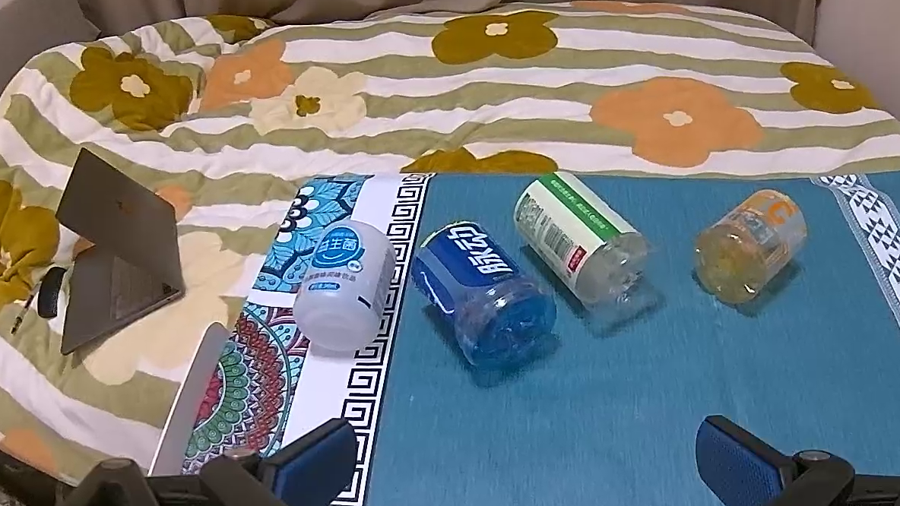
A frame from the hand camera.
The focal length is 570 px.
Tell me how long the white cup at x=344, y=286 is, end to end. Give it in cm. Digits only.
9.6

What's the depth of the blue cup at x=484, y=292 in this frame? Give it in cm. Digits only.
33.7

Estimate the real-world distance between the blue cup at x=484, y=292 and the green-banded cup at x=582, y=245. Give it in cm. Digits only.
7.6

